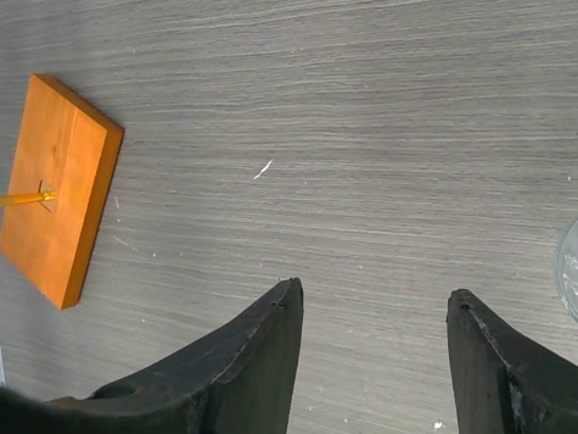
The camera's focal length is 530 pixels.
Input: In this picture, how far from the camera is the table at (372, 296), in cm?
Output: about 39.3 centimetres
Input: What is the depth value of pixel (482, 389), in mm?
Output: about 87 millimetres
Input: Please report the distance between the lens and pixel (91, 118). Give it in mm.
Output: about 524 millimetres
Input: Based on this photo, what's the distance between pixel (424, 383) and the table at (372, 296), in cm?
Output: about 7.5 centimetres
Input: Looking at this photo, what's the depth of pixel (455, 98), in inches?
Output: about 13.2 inches
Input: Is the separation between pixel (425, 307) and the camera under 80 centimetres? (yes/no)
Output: yes
